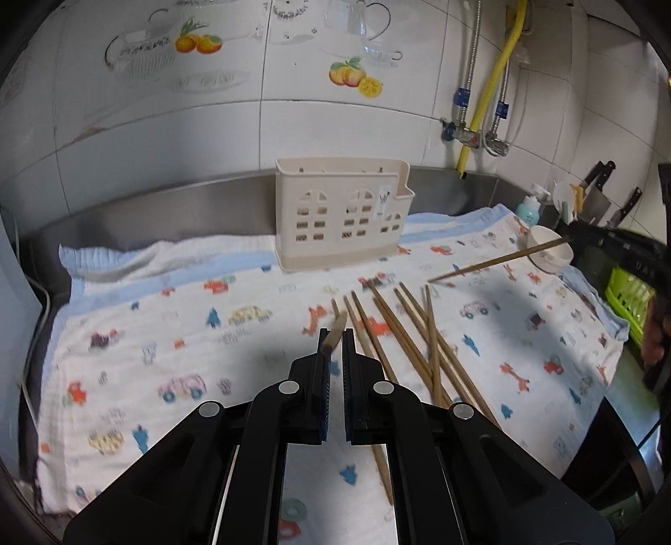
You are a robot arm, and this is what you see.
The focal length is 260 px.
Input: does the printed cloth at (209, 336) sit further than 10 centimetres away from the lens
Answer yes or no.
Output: yes
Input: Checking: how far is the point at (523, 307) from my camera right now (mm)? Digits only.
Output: 346
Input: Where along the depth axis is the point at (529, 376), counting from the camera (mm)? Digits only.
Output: 243
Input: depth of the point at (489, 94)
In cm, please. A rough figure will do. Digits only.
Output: 39
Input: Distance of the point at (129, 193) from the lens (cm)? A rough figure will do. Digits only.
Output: 27
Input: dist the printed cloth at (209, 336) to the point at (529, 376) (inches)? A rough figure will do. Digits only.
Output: 15
